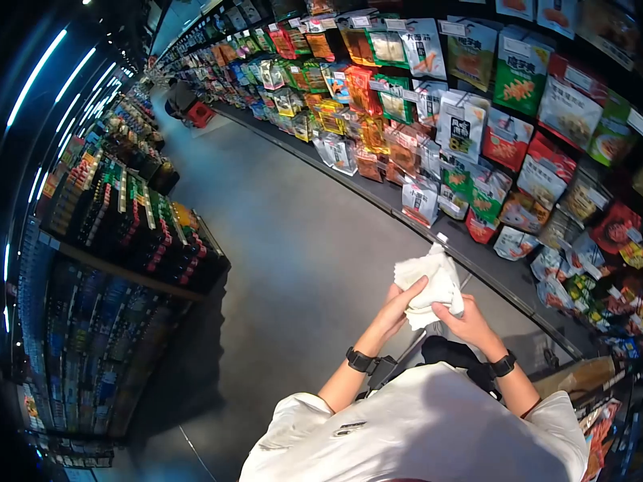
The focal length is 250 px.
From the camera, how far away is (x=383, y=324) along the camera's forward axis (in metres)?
0.419

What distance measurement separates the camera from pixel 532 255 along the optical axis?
1.032 metres

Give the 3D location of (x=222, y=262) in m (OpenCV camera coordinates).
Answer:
(-0.900, 0.186, 2.110)

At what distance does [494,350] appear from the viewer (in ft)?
1.075

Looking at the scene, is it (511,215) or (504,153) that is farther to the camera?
(511,215)

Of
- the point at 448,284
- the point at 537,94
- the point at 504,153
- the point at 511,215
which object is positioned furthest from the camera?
the point at 511,215

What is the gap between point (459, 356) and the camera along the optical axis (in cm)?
52.1

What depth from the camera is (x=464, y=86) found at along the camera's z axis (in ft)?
2.260

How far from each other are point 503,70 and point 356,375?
0.875m

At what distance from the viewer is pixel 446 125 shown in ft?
2.530

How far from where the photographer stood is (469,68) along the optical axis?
56.4cm

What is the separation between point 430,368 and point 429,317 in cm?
13.1

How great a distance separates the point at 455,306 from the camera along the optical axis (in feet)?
1.134

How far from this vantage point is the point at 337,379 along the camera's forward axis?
1.368ft

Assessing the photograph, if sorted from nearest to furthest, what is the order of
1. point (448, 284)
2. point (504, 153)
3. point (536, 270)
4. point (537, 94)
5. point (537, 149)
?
point (448, 284) → point (537, 94) → point (537, 149) → point (504, 153) → point (536, 270)

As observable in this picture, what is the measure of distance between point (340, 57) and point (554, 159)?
0.966m

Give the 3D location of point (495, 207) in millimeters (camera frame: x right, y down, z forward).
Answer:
(762, -157, 889)

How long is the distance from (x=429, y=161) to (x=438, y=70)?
0.521 metres

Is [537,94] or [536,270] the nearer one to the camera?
[537,94]

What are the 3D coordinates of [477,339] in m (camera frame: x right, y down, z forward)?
(0.268, 0.174, 0.344)

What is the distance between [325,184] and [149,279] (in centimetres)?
172.4

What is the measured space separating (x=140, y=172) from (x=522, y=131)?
12.782 ft

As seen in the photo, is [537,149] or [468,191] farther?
[468,191]
